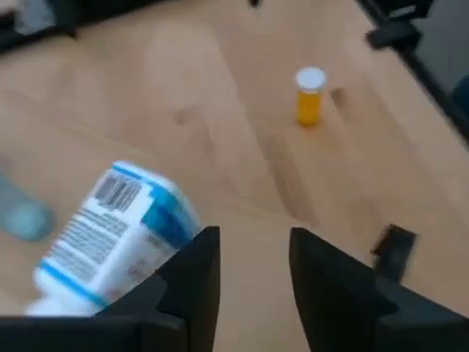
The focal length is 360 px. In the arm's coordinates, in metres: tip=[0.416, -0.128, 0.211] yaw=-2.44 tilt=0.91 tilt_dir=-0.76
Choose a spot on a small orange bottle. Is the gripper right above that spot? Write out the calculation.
Small orange bottle: pixel (310, 77)
Spot straight below the gripper: (265, 305)
Gap right in the image ≈ 0.053 m
Gap up in the image ≈ 0.221 m
Image right, in the arm's axes = (cos(yaw), sin(yaw)) = (cos(-2.44), sin(-2.44)) = (-0.764, -0.645)
Image up, in the arm's axes = (-sin(yaw), cos(yaw)) = (0.645, -0.764)
Move = gap right · image right + gap up · image up = 0.053 · (-0.764, -0.645) + 0.221 · (0.645, -0.764) = (0.102, -0.203) m
Goal = tip + move = (0.416, -0.128) + (0.102, -0.203) = (0.518, -0.331) m
Distance to move = √(0.102² + (-0.203)²) = 0.227 m
Lined up (within 0.02 m)? 0.227 ≥ 0.02, so no
